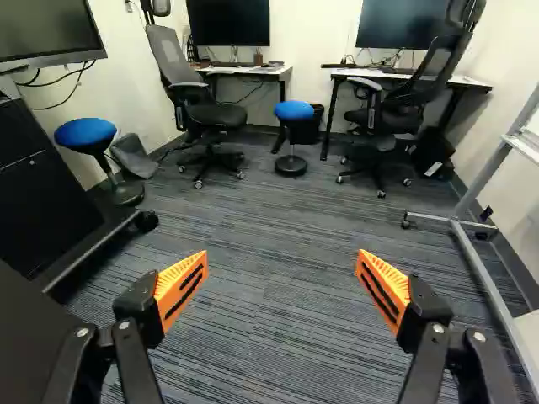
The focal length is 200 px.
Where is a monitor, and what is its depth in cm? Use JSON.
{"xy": [238, 23], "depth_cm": 179.7}
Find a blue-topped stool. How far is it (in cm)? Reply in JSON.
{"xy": [85, 135], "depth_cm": 113.9}
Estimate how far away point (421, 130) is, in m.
2.146
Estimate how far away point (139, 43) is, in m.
1.714
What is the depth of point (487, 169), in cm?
105.4
